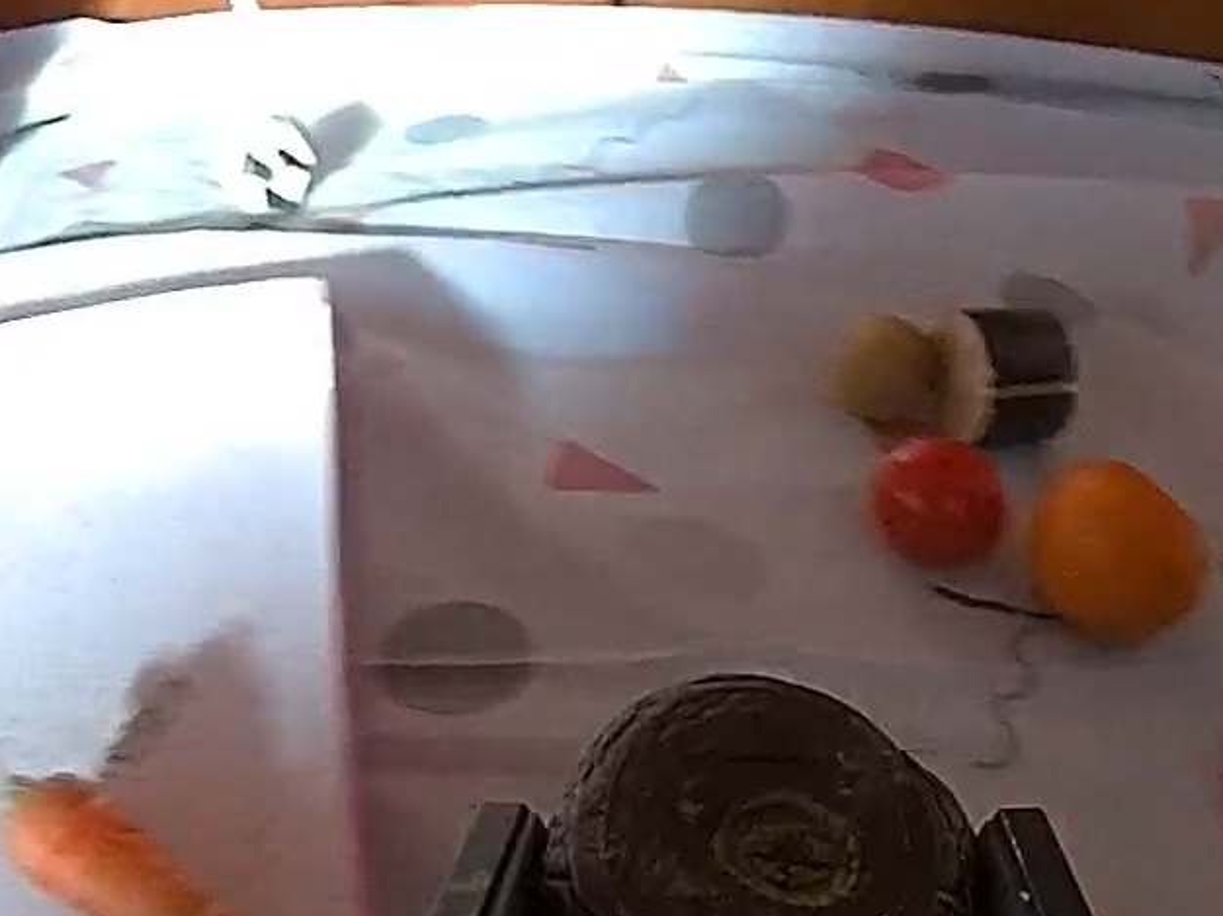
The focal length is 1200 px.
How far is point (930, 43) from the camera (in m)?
0.474
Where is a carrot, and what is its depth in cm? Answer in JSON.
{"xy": [124, 877], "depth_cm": 16.5}
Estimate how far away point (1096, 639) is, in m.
0.254
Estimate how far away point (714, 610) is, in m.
0.248
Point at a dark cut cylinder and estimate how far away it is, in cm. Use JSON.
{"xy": [1016, 374], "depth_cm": 28.7}
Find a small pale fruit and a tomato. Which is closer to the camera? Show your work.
Small pale fruit: at (885, 364), depth ≈ 30.1 cm
Tomato: at (938, 500), depth ≈ 26.1 cm
Compare the depths: 26.1 < 30.1
Closer: tomato
